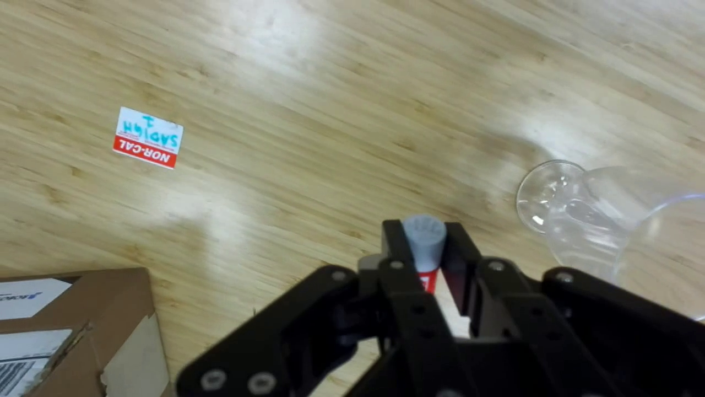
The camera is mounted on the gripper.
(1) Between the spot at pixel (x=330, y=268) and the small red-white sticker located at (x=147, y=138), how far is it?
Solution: About 271 mm apart.
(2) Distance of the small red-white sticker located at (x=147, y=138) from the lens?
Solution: It's 329 mm away.
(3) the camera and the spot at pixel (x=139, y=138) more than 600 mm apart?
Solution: no
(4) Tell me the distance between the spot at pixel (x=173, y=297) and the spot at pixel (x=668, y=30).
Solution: About 471 mm, straight-line.
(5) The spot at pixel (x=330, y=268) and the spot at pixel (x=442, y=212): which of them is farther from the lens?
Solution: The spot at pixel (x=442, y=212) is the more distant one.
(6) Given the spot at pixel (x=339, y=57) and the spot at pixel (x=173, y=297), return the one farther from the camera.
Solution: I'd go with the spot at pixel (x=173, y=297).
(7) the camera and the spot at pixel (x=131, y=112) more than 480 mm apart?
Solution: no
